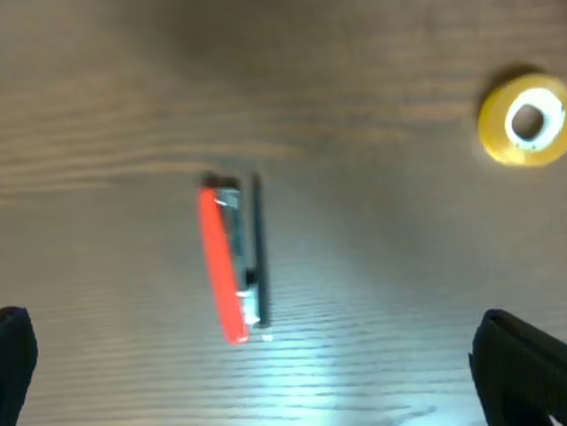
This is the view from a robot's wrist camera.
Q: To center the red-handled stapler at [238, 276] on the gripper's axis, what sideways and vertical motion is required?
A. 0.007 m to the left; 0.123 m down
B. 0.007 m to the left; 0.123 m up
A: A. 0.007 m to the left; 0.123 m down
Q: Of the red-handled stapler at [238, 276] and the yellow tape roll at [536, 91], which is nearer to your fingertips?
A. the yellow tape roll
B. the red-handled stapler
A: B. the red-handled stapler
